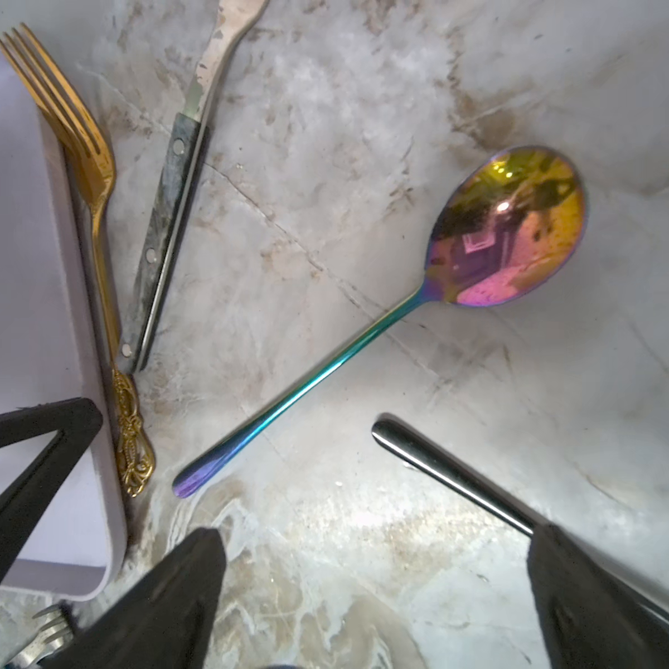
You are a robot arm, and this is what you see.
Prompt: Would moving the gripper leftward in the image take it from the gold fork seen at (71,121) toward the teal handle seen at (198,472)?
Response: No.

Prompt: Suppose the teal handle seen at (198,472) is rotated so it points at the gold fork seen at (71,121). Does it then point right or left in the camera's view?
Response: Left.

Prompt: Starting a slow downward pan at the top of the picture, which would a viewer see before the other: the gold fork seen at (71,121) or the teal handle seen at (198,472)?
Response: The gold fork.

